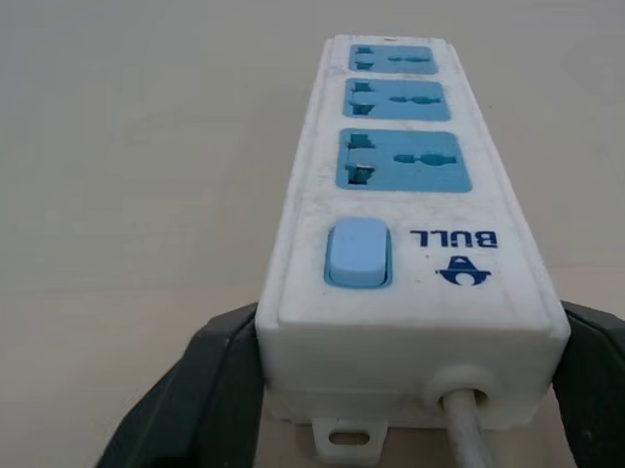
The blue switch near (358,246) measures 11 millimeters across.
